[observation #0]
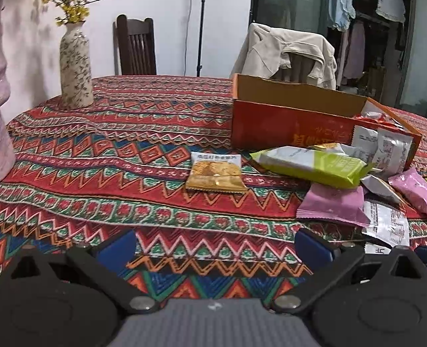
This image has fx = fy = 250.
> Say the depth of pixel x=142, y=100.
0.522 m
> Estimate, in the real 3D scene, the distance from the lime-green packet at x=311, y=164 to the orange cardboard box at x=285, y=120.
0.088 m
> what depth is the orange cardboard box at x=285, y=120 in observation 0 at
0.318 m
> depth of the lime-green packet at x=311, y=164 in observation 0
0.254 m
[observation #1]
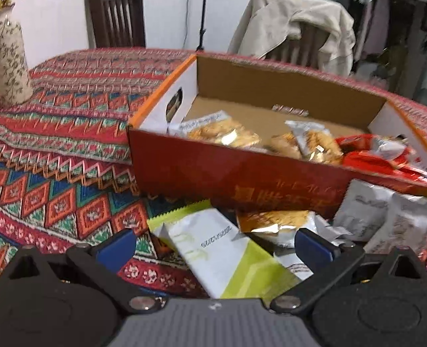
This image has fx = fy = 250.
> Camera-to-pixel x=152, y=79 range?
0.430 m
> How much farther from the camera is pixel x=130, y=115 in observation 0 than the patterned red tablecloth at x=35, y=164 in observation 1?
0.203 m
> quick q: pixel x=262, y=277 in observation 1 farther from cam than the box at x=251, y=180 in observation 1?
no
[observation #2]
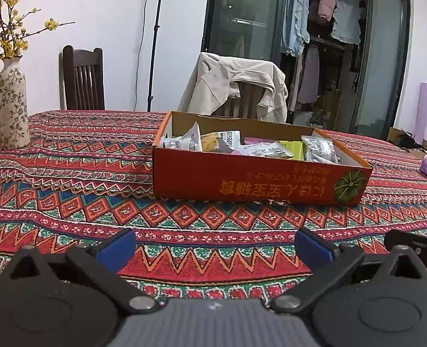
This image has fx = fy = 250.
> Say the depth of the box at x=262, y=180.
0.318 m
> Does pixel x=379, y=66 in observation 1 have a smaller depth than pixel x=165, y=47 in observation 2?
no
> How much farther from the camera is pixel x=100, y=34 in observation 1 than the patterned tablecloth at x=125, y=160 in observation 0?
0.387 m
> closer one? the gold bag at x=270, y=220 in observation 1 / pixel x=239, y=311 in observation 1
pixel x=239, y=311 in observation 1
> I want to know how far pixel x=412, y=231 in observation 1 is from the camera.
0.145 m
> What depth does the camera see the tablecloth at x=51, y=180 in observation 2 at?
0.314 m
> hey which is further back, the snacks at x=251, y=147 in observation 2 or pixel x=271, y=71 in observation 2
pixel x=271, y=71 in observation 2
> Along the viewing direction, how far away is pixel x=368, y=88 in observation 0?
3.321 m
